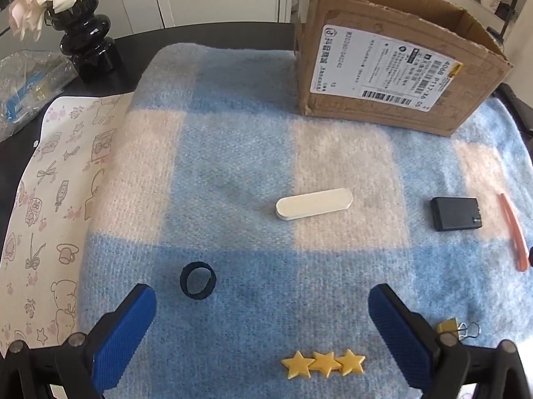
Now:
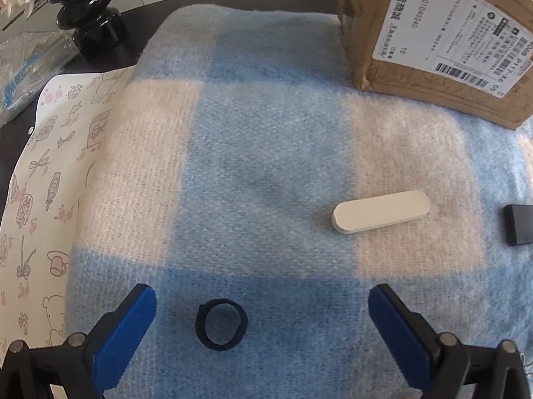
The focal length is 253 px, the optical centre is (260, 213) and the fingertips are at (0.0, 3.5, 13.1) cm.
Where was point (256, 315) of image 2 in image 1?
[222, 275]
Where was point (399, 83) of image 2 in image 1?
[334, 108]
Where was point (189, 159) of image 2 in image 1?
[176, 170]
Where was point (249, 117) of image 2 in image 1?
[219, 140]
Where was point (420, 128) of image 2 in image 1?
[351, 142]
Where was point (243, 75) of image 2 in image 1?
[216, 107]
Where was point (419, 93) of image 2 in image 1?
[353, 115]
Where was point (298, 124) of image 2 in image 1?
[254, 144]
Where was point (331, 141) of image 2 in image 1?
[278, 156]
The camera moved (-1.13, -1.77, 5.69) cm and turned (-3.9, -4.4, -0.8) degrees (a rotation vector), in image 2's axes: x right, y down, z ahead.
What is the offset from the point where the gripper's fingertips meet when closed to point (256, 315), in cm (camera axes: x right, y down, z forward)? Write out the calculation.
In image 1: (222, 275)
Lens distortion: small
Corrected for the turn = (222, 275) rotated by (3.9, 4.4, 0.8) degrees = (241, 256)
Shift in y = 256 - 315 = -59 px
Pixels from centre = 256 - 213 = 43 px
Depth = (focal length × move down - pixels from centre × move ahead) / shift = (253 × (-1.77) - 43 × 5.69) / (-59) = (-447.81 - 244.67) / (-59) = -692.48 / (-59) = 11.7 cm
Right of the camera ≈ -0.2 cm
Down from the camera ≈ 5.0 cm
Offset = (right, down, depth) - fingertips = (-0.2, 5.0, 11.7) - (0.0, 3.5, 13.1) = (-0.2, 1.5, -1.4) cm
Would the fingertips close on that exact spot? maybe
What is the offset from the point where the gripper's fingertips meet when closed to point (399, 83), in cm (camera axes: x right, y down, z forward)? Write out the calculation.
In image 1: (334, 108)
Lens distortion: too large to triangulate
Depth ≈ 14.1 cm
Right of the camera ≈ 9.7 cm
Down from the camera ≈ -9.1 cm
Offset = (right, down, depth) - fingertips = (9.7, -9.1, 14.1) - (0.0, 3.5, 13.1) = (9.7, -12.6, 1.0) cm
Would the fingertips close on that exact spot? no
